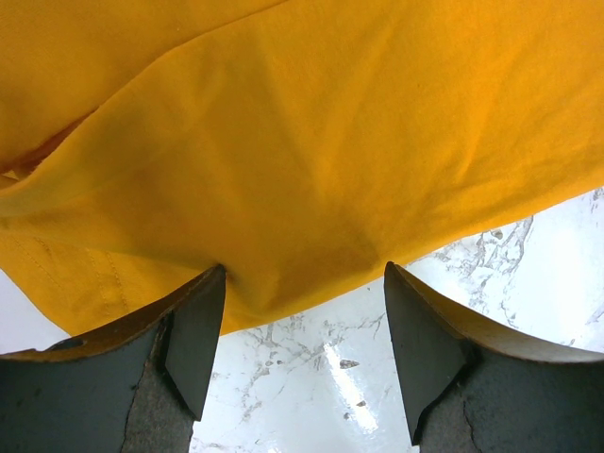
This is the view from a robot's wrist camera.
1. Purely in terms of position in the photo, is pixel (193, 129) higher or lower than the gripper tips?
Higher.
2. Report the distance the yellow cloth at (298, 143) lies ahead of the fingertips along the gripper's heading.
About 3.9 centimeters.
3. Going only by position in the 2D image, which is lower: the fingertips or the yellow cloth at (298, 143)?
The fingertips.
